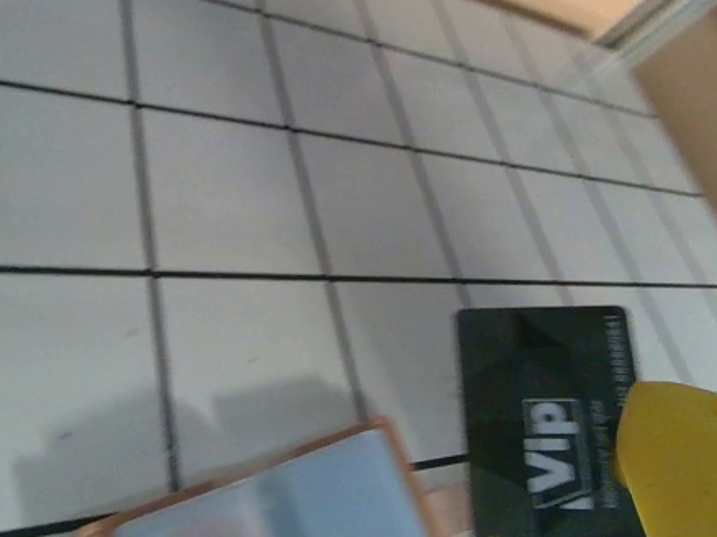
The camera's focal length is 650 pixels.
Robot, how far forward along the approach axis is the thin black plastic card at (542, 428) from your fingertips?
Around 7.0 cm forward.
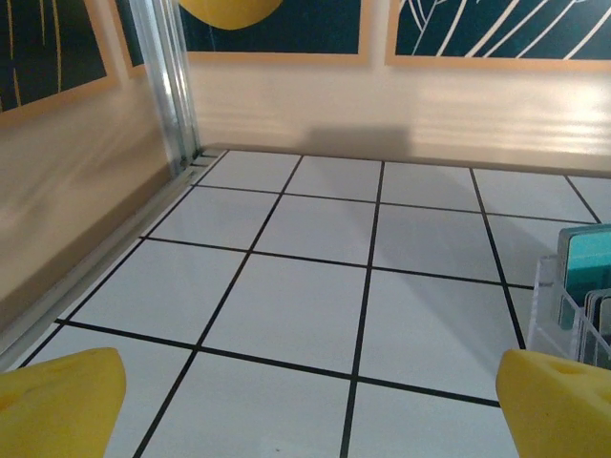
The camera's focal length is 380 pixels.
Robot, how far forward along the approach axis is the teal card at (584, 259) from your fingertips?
Around 10.3 cm forward.
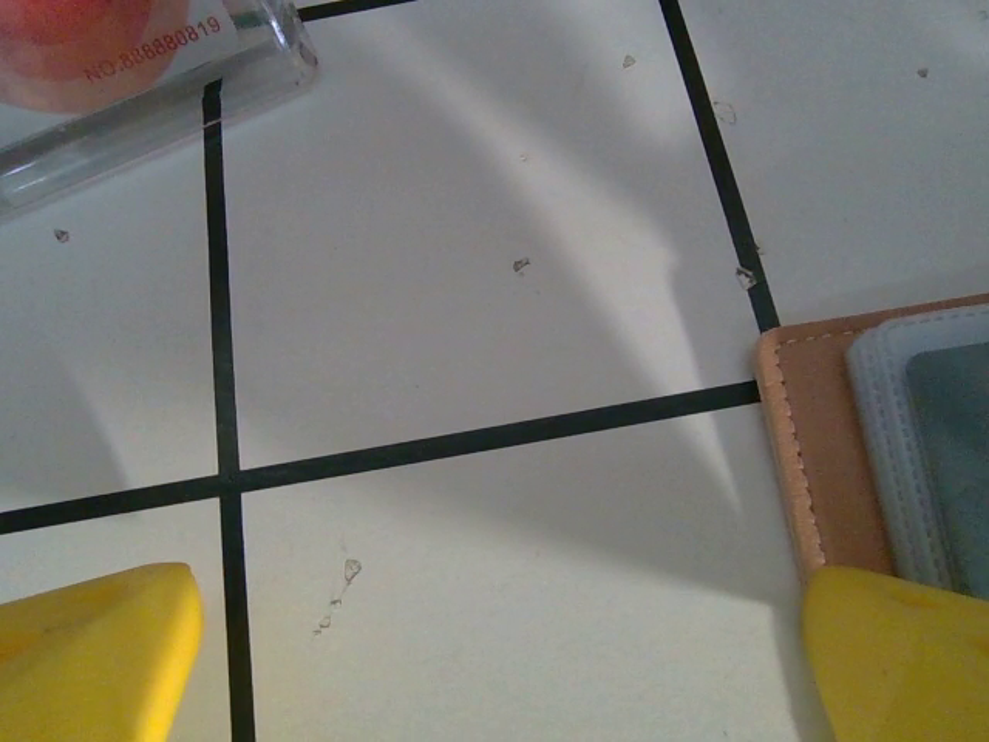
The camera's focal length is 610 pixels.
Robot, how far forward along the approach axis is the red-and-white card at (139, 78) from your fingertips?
Around 6.2 cm forward.
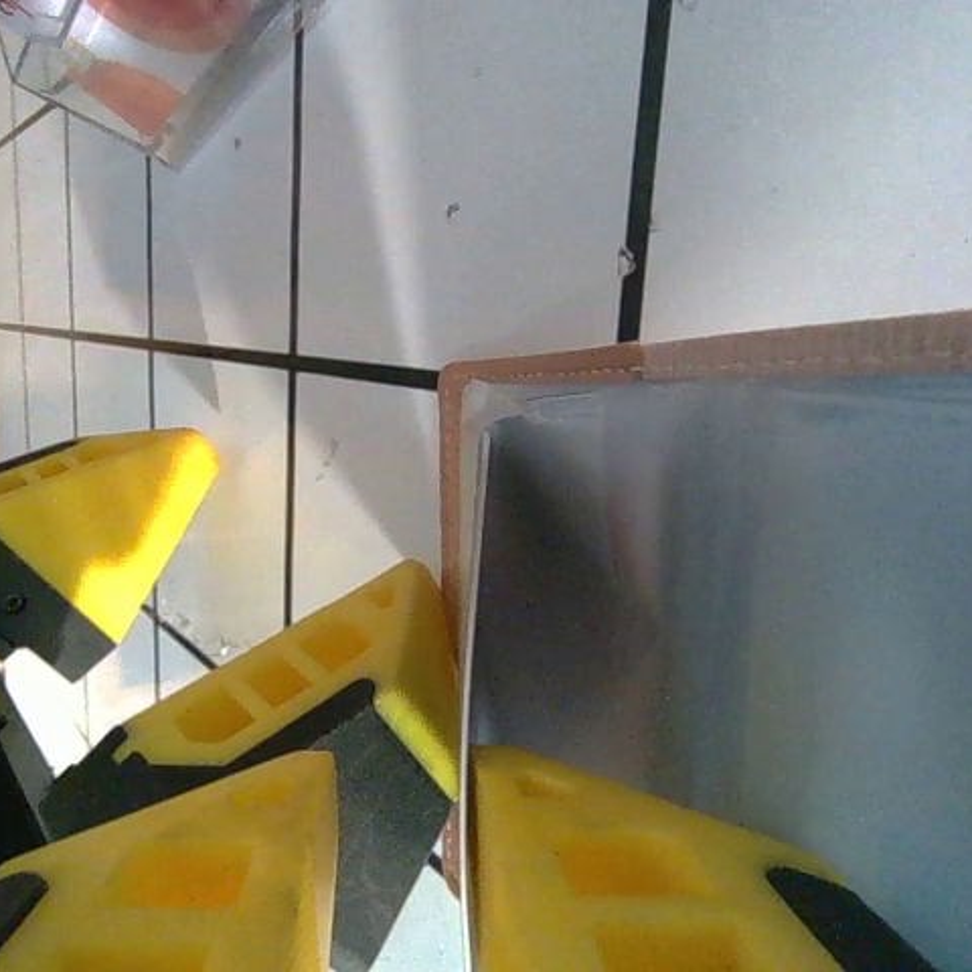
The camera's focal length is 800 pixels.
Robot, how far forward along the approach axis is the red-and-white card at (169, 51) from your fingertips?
Around 16.0 cm forward.
